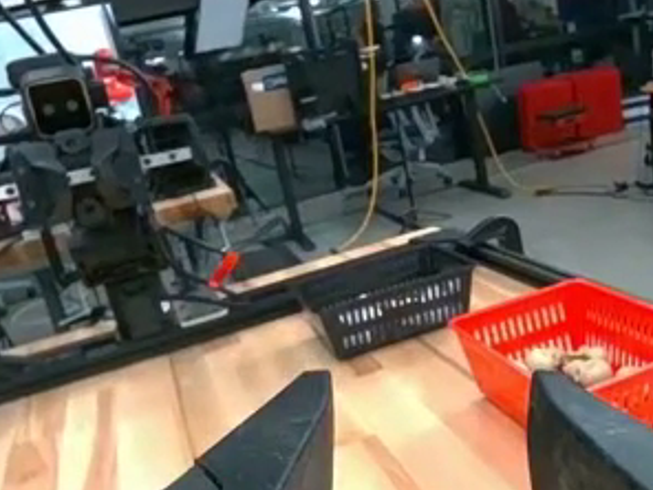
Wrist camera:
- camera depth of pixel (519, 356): 51.3 centimeters
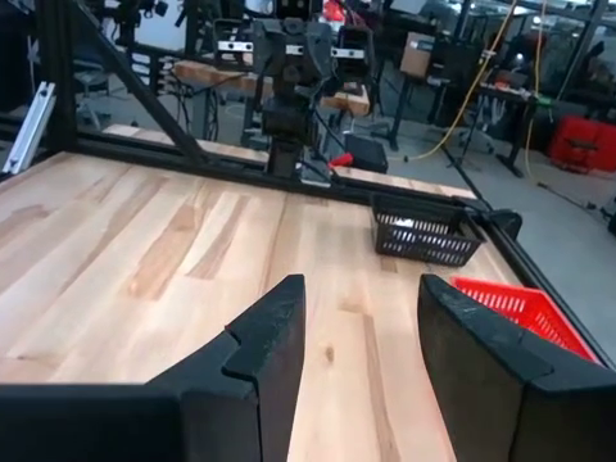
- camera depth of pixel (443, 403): 8.9 centimeters
